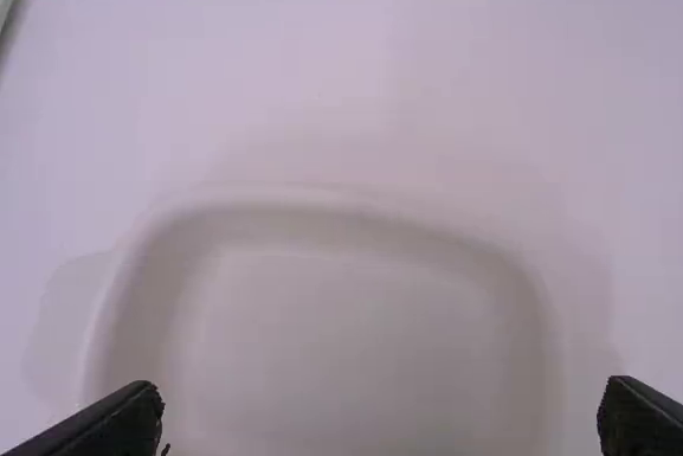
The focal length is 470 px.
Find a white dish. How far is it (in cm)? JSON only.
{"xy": [340, 351], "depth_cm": 21.9}
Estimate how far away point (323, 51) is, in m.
0.26
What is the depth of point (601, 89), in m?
0.26
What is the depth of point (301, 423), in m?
0.21
